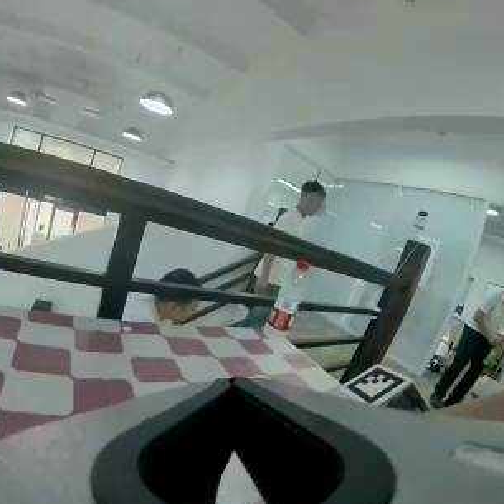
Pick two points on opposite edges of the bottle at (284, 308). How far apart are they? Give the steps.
True size ≈ 22.7 cm
Edges: (273, 335), (305, 261)
Apparent size = √((305 − 273)² + (335 − 261)²) = 81 px
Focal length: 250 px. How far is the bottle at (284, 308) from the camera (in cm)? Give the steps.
Depth = focal length × true size ÷ apparent size = 250 × 22.7 ÷ 81 = 70.1 cm
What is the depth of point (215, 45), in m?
3.32
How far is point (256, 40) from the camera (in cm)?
300.6
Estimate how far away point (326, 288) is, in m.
3.99
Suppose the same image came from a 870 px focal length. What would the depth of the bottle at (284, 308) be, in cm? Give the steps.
Depth = focal length × true size ÷ apparent size = 870 × 22.7 ÷ 81 = 243.8 cm
